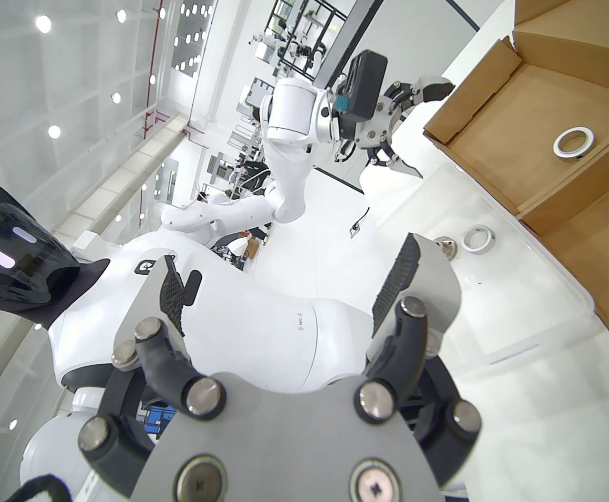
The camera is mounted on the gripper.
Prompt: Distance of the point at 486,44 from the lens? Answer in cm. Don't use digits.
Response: forty-eight centimetres

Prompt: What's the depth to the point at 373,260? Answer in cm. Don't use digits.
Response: one hundred seventy-four centimetres

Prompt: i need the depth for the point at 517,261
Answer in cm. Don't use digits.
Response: thirty-one centimetres

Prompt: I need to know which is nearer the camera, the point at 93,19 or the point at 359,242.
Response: the point at 359,242

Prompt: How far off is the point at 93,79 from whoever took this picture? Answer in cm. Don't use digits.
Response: three hundred fifty-seven centimetres

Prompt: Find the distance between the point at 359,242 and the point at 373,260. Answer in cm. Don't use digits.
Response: thirty centimetres

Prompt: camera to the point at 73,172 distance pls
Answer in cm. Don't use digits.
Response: three hundred eighty-five centimetres

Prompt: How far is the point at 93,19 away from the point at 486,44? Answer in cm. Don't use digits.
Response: five hundred twenty-seven centimetres

